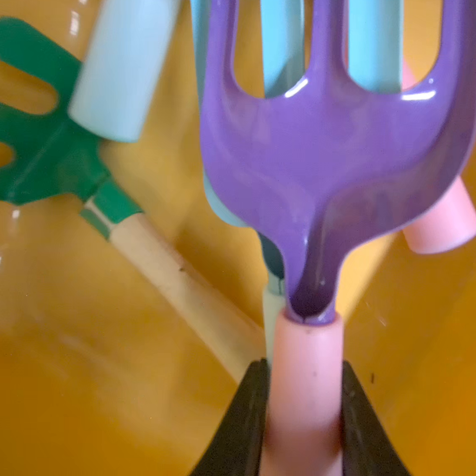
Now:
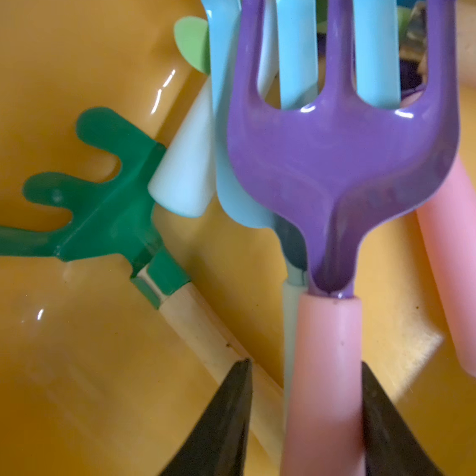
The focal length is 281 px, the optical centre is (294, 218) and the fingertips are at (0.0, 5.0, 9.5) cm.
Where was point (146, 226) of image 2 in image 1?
[93, 161]
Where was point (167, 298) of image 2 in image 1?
[115, 227]
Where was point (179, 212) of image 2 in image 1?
[115, 137]
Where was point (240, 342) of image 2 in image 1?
[192, 265]
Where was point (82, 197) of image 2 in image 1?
[19, 130]
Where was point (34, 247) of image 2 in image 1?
out of view
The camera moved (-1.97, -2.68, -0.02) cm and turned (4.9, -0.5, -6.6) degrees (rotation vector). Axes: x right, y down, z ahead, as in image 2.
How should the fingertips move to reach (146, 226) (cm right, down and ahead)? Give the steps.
Match in image 1: (93, 161)
Lens distortion: small
Without the rotation = (93, 161) rotated by (-4.9, 0.5, 6.6) degrees = (106, 164)
Parallax in y = 164 - 226 = -62 px
Pixels from centre = 164 - 218 = -54 px
Depth = (focal length · move down - pixels from centre · move ahead) / parallax = (281 · (-2.68) - (-54) · (-0.02)) / (-62) = (-753.08 - 1.08) / (-62) = -754.16 / (-62) = 12.2 cm
Right of the camera = (x - centre x) · depth / focal length = (146 - 294) · 12.2 / 281 = -6.4 cm
Down from the camera = (y - centre y) · depth / focal length = (226 - 218) · 12.2 / 281 = 0.3 cm
Offset = (right, down, depth) - fingertips = (-6.4, 0.3, 12.2) - (0.0, 5.0, 9.5) = (-6.4, -4.7, 2.7) cm
Between the fingers? no
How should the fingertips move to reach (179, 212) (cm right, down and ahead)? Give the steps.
Match in image 1: (115, 137)
Lens distortion: small
Without the rotation = (115, 137) rotated by (-4.9, 0.5, 6.6) degrees = (131, 144)
Parallax in y = 144 - 212 = -68 px
Pixels from centre = 144 - 218 = -74 px
Depth = (focal length · move down - pixels from centre · move ahead) / parallax = (281 · (-2.68) - (-74) · (-0.02)) / (-68) = (-753.08 - 1.48) / (-68) = -754.56 / (-68) = 11.1 cm
Right of the camera = (x - centre x) · depth / focal length = (179 - 294) · 11.1 / 281 = -4.5 cm
Down from the camera = (y - centre y) · depth / focal length = (212 - 218) · 11.1 / 281 = -0.2 cm
Offset = (right, down, depth) - fingertips = (-4.5, -0.2, 11.1) - (0.0, 5.0, 9.5) = (-4.5, -5.2, 1.6) cm
Between the fingers? no
